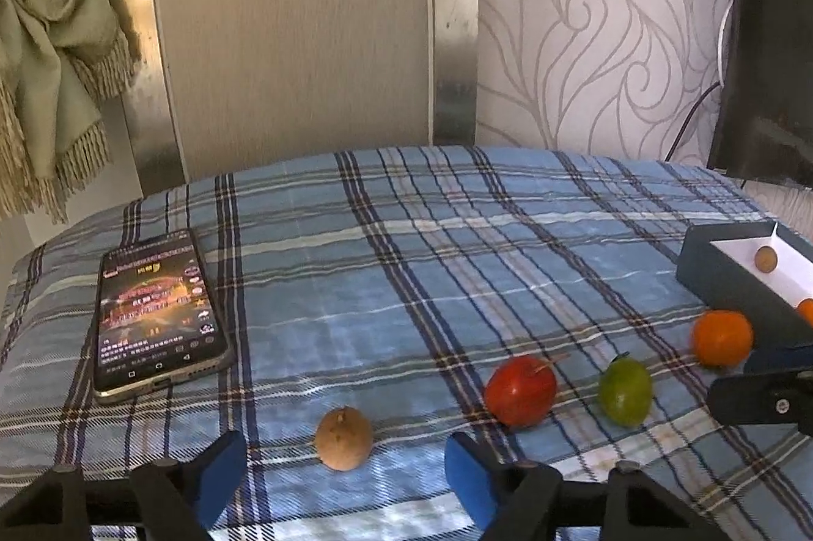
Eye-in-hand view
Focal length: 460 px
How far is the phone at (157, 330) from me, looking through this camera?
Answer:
24.1 cm.
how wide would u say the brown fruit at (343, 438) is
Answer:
2.4 cm.
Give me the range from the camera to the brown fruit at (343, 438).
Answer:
16.8 cm.
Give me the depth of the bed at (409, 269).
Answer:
28.7 cm.
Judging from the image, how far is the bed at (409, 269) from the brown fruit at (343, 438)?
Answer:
14.9 cm.
